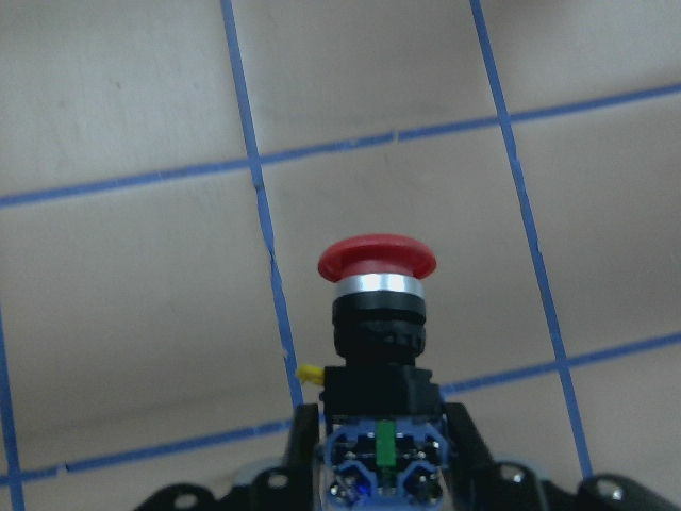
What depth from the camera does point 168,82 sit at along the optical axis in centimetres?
45.4

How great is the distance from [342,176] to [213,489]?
0.291 metres

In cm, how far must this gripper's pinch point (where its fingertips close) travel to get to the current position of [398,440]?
2.5

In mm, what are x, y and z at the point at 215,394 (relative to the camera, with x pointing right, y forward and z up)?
(-112, 419, -121)

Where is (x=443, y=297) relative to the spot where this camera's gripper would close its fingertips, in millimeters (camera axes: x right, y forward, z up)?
(76, 283, 19)

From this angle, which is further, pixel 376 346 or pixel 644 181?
pixel 644 181

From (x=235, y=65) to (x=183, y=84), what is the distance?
5.1 centimetres

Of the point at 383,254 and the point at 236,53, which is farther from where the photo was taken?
the point at 236,53

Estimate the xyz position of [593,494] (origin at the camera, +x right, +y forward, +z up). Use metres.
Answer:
(0.052, 0.103, -0.051)

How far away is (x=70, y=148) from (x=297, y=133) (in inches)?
8.01

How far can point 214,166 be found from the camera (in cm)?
44.6

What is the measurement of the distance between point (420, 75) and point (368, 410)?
15.75 inches

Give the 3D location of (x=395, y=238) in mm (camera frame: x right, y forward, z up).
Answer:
(16, 165, 4)

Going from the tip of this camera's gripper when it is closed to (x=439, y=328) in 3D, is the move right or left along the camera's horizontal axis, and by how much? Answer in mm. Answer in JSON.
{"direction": "right", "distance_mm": 72}

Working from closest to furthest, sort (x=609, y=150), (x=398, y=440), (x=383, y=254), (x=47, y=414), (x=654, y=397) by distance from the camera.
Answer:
(x=398, y=440)
(x=383, y=254)
(x=47, y=414)
(x=654, y=397)
(x=609, y=150)

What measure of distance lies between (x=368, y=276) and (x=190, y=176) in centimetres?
33.0

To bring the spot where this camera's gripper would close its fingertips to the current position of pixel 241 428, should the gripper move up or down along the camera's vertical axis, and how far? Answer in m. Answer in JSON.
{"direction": "down", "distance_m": 0.090}

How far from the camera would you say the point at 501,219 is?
455 millimetres

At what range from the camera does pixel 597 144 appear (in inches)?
18.54

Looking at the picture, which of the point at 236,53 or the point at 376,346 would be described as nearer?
the point at 376,346

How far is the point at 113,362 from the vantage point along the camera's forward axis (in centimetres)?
41.8

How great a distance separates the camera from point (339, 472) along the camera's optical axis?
0.133 m

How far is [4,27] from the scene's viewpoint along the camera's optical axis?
17.80 inches

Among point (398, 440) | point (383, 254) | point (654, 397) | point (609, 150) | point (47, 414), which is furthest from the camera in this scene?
point (609, 150)

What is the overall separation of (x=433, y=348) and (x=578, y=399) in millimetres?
137

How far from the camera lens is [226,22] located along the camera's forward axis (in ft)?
1.527

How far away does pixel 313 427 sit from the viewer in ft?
0.465
